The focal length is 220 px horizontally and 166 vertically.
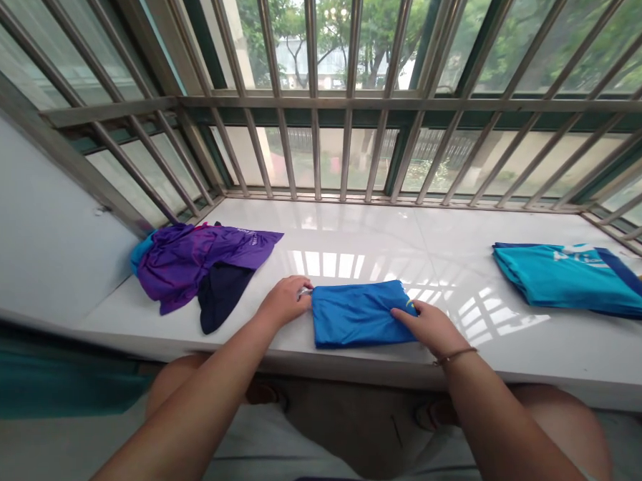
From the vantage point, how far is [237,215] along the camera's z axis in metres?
1.056

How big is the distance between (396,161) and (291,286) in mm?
661

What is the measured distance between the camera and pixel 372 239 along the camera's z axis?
1136 mm

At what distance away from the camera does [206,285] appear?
561 millimetres

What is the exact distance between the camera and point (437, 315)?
396mm

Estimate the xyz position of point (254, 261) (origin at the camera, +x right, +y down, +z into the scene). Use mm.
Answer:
(-183, 78, 627)

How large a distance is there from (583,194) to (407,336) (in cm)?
99.2

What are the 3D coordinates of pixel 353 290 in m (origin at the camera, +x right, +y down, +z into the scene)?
(0.079, 0.157, 0.532)

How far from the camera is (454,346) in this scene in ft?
1.104

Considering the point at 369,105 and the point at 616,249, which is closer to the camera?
the point at 369,105

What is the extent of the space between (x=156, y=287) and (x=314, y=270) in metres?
1.051

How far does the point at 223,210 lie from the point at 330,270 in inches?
32.60

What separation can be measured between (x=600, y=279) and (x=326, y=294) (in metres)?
0.627

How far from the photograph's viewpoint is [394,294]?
19.23 inches

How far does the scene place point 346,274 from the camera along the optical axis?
4.810 feet

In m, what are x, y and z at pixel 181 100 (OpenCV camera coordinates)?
(-0.388, -0.518, 0.620)

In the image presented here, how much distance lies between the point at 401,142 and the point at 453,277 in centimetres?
90.6

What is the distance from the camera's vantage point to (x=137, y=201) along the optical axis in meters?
1.190

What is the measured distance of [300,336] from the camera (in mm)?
473

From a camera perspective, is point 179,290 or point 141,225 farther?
point 141,225
